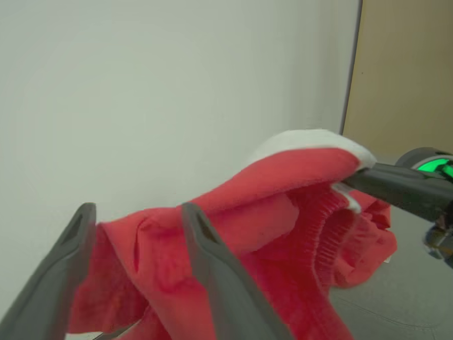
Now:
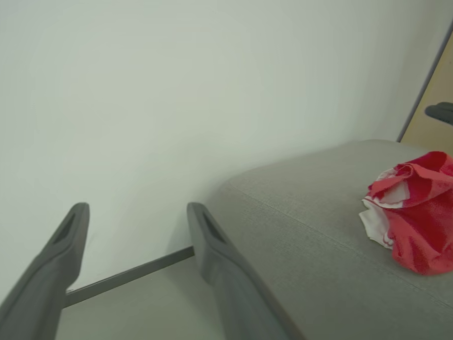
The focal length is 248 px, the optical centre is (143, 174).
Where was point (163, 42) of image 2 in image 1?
[101, 128]
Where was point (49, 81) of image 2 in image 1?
[7, 183]
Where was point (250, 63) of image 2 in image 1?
[181, 124]
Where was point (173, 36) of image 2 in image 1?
[109, 121]
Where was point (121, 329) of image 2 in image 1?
out of view
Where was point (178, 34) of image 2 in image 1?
[114, 119]
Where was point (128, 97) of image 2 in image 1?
[80, 178]
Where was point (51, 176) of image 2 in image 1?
[22, 261]
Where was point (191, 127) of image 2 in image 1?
[142, 187]
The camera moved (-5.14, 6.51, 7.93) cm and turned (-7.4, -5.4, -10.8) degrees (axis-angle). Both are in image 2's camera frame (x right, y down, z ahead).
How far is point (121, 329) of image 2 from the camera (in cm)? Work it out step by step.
Same point in image 1: out of view, so can't triangulate
Estimated depth ≈ 57.7 cm
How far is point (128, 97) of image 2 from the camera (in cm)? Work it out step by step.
Same point in image 1: (80, 178)
Lens distortion: small
With the camera's turn undone = (80, 178) rotated by (7.4, 5.4, 10.8) degrees = (107, 137)
Shift in y = 137 - 97 = 40 px
Pixels from centre = 137 - 174 = -37 px
Depth = (focal length × move down - pixels from centre × move ahead) / shift = (248 × 6.51 - (-37) × 7.93) / 40 = (1614.48 - (-293.41)) / 40 = 1907.89 / 40 = 47.7 cm
